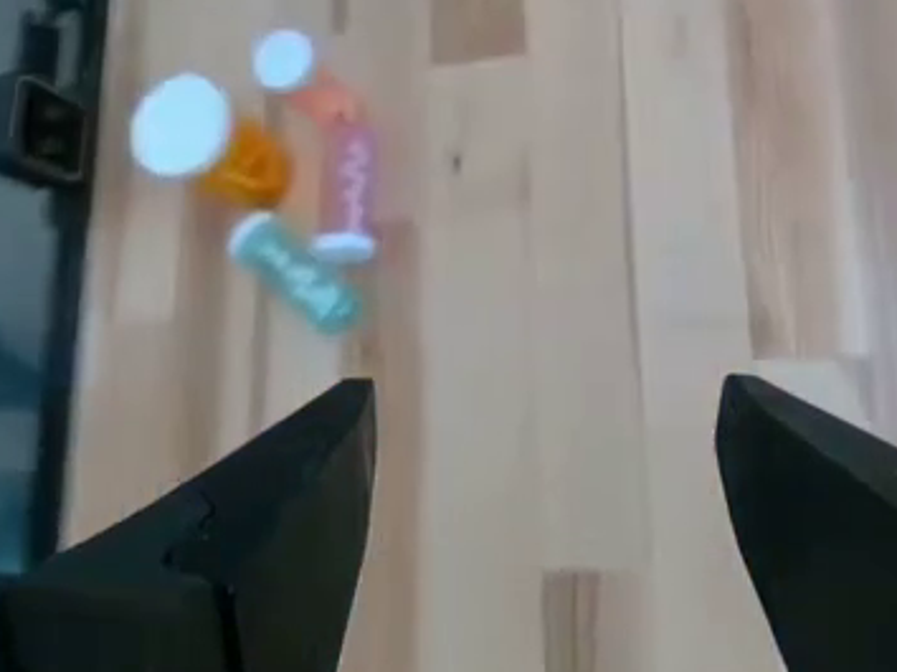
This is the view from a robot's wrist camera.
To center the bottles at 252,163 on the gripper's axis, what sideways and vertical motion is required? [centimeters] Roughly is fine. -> The gripper should go 11 cm to the left and 3 cm down.
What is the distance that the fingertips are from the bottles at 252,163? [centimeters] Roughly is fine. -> It measures 29 cm.
